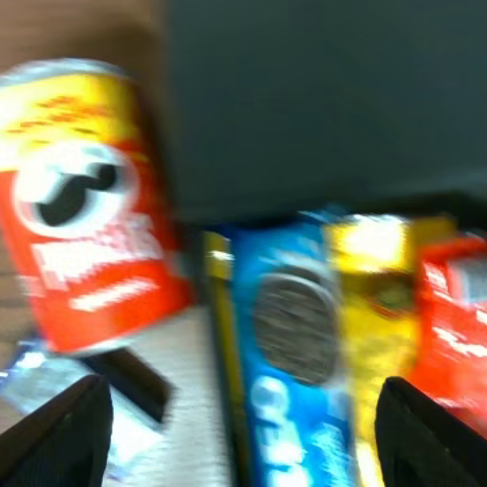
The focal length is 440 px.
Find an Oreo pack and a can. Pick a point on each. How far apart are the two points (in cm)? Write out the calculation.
Oreo pack: pixel (271, 276), depth ≈ 16.8 cm
Can: pixel (64, 161), depth ≈ 15.3 cm
Difference across the image ≈ 8.4 cm
Depth difference = 16.8 - 15.3 = 1.5 cm
Straight-line distance = √(difference across the image² + depth difference²) = √(8.4² + 1.5²) = 8.5 cm
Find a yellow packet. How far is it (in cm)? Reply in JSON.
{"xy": [376, 241], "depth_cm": 20.6}
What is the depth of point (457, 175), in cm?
14.7
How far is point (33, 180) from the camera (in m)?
0.16
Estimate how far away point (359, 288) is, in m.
0.20
